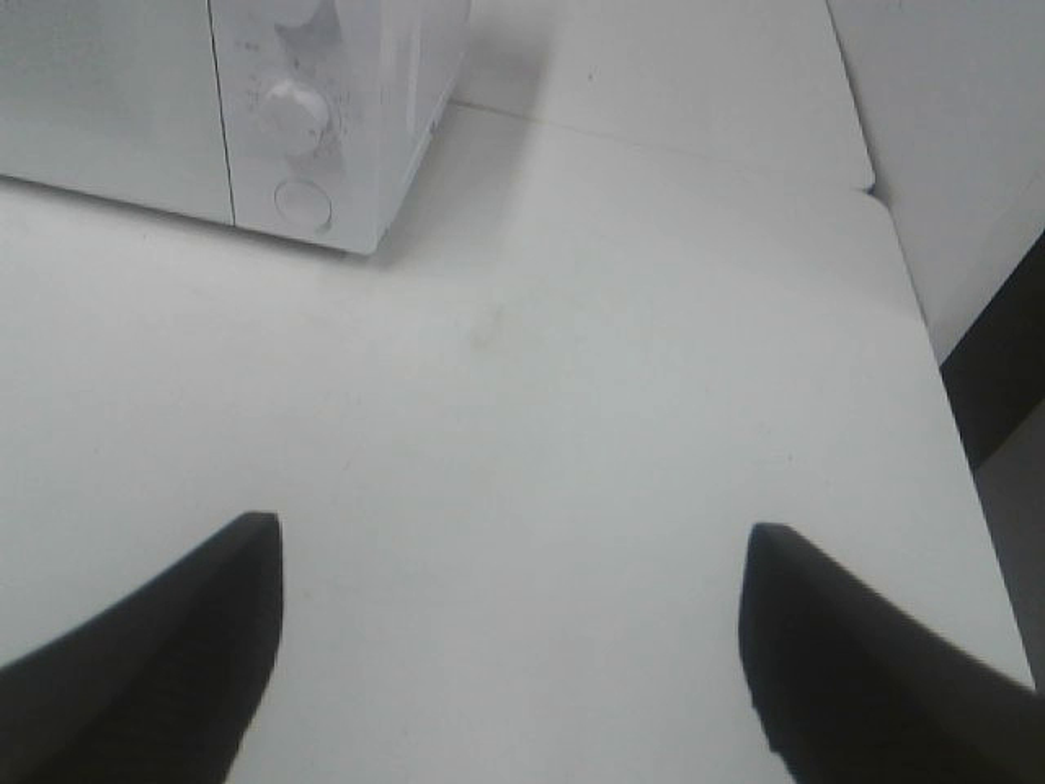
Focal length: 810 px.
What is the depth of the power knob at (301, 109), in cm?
45.7
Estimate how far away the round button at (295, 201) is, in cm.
48.1
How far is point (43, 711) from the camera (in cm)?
6.6
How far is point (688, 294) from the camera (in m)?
0.552
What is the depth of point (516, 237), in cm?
57.4
